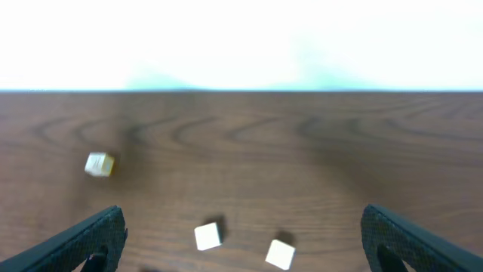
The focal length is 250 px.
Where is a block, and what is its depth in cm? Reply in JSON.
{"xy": [279, 258], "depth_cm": 33.6}
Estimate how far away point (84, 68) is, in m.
0.496
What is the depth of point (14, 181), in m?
0.444
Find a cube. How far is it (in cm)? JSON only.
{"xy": [99, 163], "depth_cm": 41.9}
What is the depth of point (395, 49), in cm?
43.0
